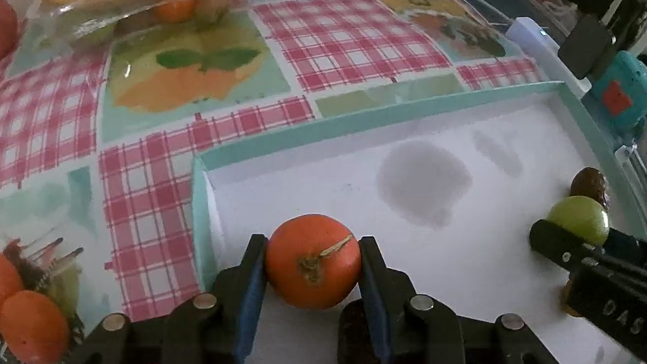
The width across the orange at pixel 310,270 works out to 3 cm.
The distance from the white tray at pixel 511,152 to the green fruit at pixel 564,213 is 6 cm.
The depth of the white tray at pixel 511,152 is 18 cm.
